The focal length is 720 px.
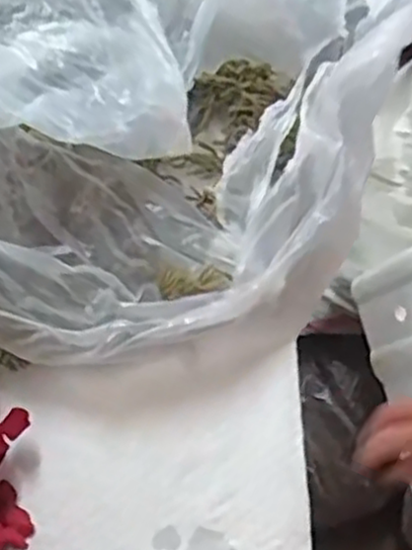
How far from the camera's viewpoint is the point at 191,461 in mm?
577

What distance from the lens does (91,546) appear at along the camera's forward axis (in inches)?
20.90

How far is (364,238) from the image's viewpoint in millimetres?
1088

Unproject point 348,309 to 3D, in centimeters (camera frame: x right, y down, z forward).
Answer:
(21.3, 5.4, 111.3)

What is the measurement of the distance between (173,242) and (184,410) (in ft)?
0.453

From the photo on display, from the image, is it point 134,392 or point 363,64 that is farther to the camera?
point 363,64

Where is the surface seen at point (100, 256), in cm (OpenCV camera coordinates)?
(-8.6, -1.4, 58.7)

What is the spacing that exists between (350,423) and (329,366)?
101mm

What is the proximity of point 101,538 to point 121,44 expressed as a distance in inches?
15.75

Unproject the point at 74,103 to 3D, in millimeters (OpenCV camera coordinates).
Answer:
(-101, -128, 569)

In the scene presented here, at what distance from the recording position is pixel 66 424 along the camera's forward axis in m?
0.573

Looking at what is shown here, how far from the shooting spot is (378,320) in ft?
3.329

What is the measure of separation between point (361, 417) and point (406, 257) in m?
0.354

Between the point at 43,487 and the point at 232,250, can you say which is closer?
the point at 43,487

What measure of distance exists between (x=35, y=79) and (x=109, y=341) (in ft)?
0.672

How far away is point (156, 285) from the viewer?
0.596m

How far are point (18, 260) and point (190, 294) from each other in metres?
0.142

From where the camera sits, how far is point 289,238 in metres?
0.614

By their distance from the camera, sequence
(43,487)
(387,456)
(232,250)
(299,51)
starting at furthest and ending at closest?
(299,51)
(232,250)
(43,487)
(387,456)

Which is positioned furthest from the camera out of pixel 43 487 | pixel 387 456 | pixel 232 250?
pixel 232 250

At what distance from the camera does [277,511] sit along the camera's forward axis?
556mm

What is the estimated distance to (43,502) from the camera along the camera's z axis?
0.540 metres

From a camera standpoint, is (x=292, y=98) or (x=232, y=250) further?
(x=292, y=98)
